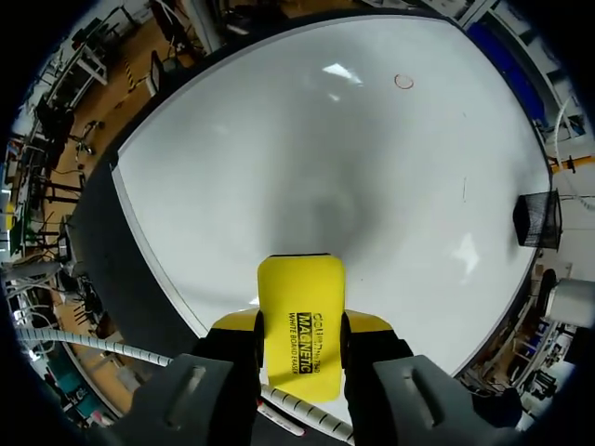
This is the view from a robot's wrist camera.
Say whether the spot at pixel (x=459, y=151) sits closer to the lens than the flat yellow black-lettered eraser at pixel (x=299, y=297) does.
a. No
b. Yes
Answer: a. No
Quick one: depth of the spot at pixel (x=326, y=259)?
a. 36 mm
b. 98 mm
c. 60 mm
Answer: b. 98 mm
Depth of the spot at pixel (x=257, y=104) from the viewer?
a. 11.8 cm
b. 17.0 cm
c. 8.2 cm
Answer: b. 17.0 cm
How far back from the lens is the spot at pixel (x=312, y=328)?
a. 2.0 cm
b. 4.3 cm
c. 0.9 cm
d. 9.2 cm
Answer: d. 9.2 cm
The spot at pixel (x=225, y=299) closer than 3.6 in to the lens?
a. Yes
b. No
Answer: b. No
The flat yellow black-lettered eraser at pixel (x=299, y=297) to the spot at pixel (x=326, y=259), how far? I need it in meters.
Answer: 0.024 m.
